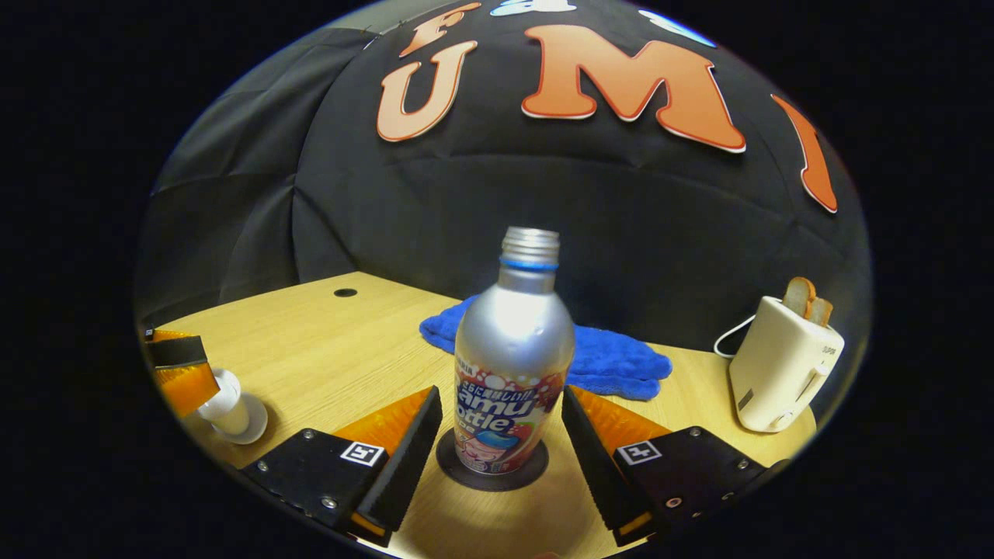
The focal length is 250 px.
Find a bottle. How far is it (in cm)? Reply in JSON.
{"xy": [516, 342], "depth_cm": 8.9}
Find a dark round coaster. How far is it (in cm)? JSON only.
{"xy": [526, 472], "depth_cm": 11.9}
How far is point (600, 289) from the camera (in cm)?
36.8
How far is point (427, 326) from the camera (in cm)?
31.3
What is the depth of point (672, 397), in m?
0.210
